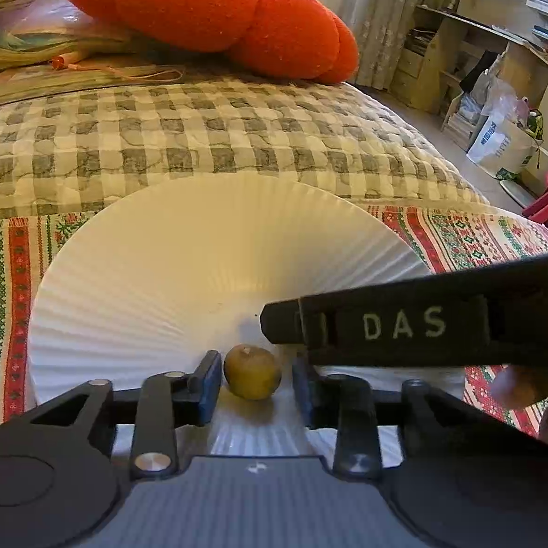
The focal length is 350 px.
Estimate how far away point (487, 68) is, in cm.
118.7
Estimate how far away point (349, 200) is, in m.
0.26
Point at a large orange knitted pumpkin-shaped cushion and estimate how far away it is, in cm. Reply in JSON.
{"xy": [211, 8], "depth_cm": 22.6}
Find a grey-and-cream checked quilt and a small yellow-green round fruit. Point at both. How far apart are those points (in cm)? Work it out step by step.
Grey-and-cream checked quilt: at (155, 139), depth ~ 21.4 cm
Small yellow-green round fruit: at (252, 373), depth ~ 14.9 cm
Difference in the image plane ~ 15.0 cm
Depth difference = 21.4 - 14.9 = 6.5 cm
Total distance = sqrt(difference in the image plane**2 + depth difference**2) = sqrt(15.0**2 + 6.5**2) = 16.3 cm
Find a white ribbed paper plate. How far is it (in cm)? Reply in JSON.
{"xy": [155, 260], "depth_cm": 18.8}
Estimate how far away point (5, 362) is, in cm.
15.6
